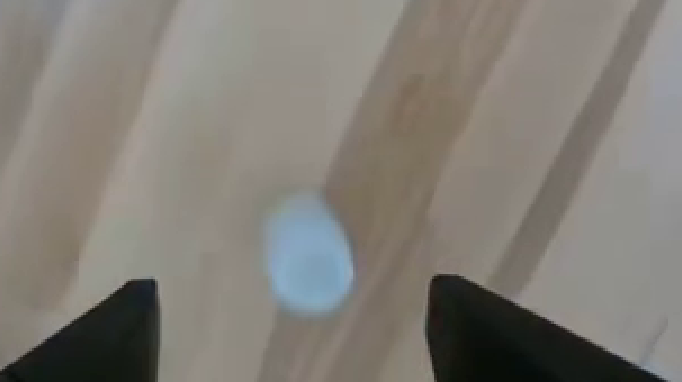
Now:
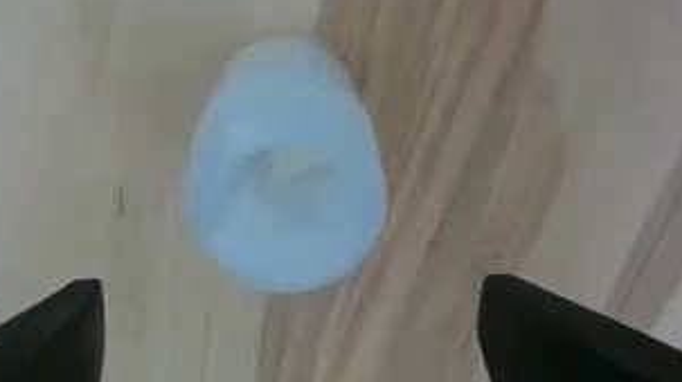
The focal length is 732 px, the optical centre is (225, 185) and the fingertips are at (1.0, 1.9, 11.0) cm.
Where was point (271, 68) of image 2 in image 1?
[300, 205]
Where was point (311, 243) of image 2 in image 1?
[314, 292]
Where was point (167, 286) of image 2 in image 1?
[226, 307]
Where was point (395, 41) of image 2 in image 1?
[360, 199]
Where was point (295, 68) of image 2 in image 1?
[312, 207]
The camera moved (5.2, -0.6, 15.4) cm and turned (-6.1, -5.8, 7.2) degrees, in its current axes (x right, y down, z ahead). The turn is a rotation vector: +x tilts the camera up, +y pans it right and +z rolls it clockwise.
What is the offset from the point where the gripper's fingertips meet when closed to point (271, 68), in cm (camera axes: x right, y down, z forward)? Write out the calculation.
In image 1: (300, 205)
Lens distortion: small
Corrected for the turn = (300, 205) rotated by (6.1, 5.8, -7.2) degrees = (373, 112)
Shift in x = 373 - 271 = 102 px
Pixels from centre = 373 - 225 = 148 px
Depth = (focal length * move right - pixels from centre * move ahead) / shift = (732 * 5.2 - 148 * 15.4) / 102 = (3806.4 - 2279.2) / 102 = 1527.2 / 102 = 15.0 cm
Right of the camera = (x - centre x) * depth / focal length = (271 - 225) * 15.0 / 732 = 0.9 cm
Down from the camera = (y - centre y) * depth / focal length = (68 - 185) * 15.0 / 732 = -2.4 cm
Offset = (right, down, depth) - fingertips = (0.9, -2.4, 15.0) - (1.0, 1.9, 11.0) = (-0.1, -4.3, 4.0) cm
Between the fingers? no
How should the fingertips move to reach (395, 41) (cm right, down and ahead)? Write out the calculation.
In image 1: (360, 199)
Lens distortion: small
Corrected for the turn = (360, 199) rotated by (6.1, 5.8, -7.2) degrees = (435, 98)
Shift in y = 98 - 41 = 57 px
Pixels from centre = 98 - 185 = -87 px
Depth = (focal length * move down - pixels from centre * move ahead) / shift = (732 * (-0.6) - (-87) * 15.4) / 57 = (-439.2 - (-1339.8)) / 57 = 900.6 / 57 = 15.8 cm
Right of the camera = (x - centre x) * depth / focal length = (395 - 225) * 15.8 / 732 = 3.7 cm
Down from the camera = (y - centre y) * depth / focal length = (41 - 185) * 15.8 / 732 = -3.1 cm
Offset = (right, down, depth) - fingertips = (3.7, -3.1, 15.8) - (1.0, 1.9, 11.0) = (2.7, -5.0, 4.8) cm
Between the fingers? no
